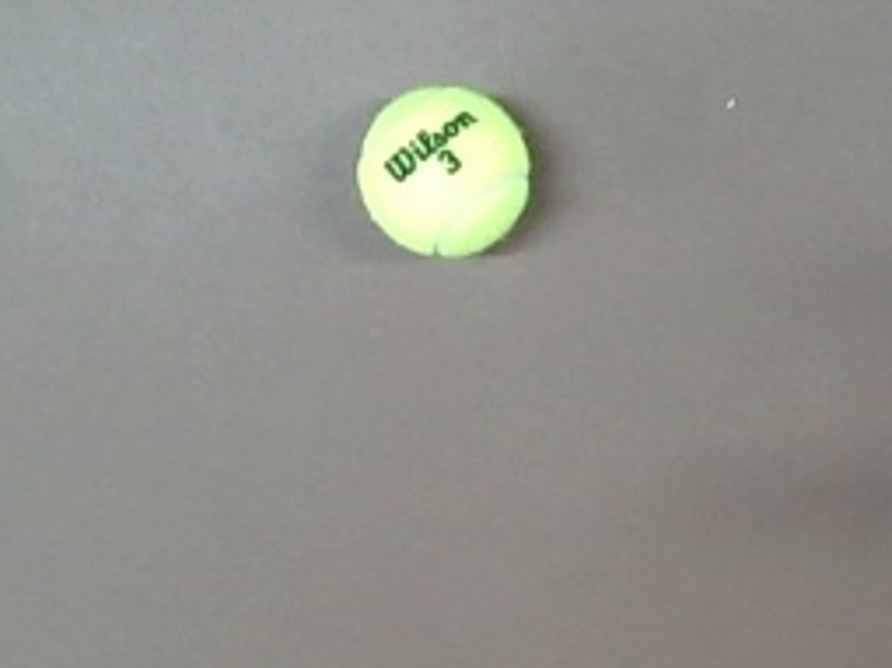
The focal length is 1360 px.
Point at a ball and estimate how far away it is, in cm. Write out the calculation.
Location: (442, 155)
Edges: (358, 173), (529, 173)
Apparent span = 529 − 358 = 171 px
True span ≈ 6.8 cm
Depth = focal length × true span / apparent span = 1360 × 6.8 / 171 = 54.1 cm
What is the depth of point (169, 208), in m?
0.590
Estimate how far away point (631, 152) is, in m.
0.585
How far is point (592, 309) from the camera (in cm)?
59.8
